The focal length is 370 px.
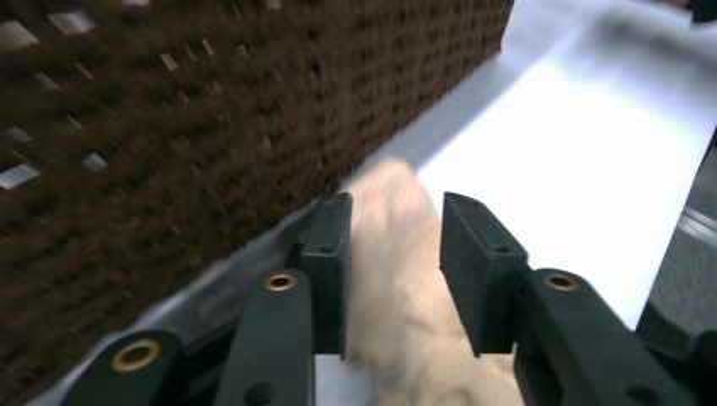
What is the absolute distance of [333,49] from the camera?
140 mm

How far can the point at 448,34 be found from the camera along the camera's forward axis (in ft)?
0.671

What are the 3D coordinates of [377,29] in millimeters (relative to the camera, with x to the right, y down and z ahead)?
(8, -73, 153)

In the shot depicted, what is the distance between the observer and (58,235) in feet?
0.321

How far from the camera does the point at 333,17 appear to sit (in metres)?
0.131

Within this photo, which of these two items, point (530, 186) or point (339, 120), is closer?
point (339, 120)

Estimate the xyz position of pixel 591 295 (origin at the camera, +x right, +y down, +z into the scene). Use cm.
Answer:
(4.1, 1.6, 6.5)

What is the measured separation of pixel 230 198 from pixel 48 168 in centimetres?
6.1

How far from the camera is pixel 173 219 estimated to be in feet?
0.413

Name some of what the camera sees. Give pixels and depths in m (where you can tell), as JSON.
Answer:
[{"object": "basket wall", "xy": [212, 109], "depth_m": 0.112}, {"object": "sock", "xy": [398, 279]}]

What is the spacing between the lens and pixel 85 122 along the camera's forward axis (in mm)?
88

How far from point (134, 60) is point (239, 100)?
0.113 feet

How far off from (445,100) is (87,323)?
0.226 metres

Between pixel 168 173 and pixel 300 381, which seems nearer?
pixel 300 381

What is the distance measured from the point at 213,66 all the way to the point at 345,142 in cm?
8.6

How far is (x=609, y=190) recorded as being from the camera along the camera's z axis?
0.210 m

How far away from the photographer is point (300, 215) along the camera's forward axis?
182 millimetres

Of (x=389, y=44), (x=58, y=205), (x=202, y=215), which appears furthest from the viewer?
(x=389, y=44)
